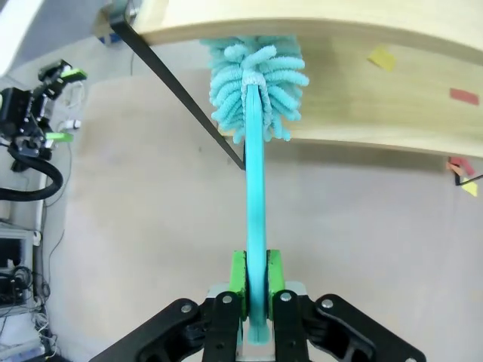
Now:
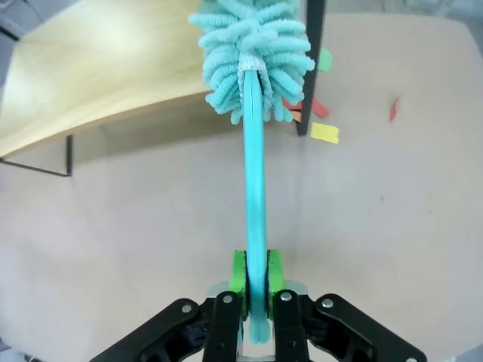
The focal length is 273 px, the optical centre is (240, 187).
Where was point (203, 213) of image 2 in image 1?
[384, 232]
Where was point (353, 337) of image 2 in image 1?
on the gripper
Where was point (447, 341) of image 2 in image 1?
out of view
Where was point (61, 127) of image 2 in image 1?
[346, 137]
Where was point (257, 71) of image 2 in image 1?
moved
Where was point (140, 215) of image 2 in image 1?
[328, 224]
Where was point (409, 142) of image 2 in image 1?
out of view
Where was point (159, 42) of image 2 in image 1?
[434, 99]
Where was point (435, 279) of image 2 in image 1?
out of view
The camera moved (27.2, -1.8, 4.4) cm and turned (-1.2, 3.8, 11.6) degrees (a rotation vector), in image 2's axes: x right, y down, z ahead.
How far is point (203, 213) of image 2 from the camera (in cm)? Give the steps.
Same point in image 1: (384, 232)
Lens distortion: too large to triangulate
Depth by eye ≈ 37.5 cm
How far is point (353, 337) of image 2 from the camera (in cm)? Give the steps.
Same point in image 1: it moves with the camera, so can't triangulate
Depth by eye ≈ 8.2 cm
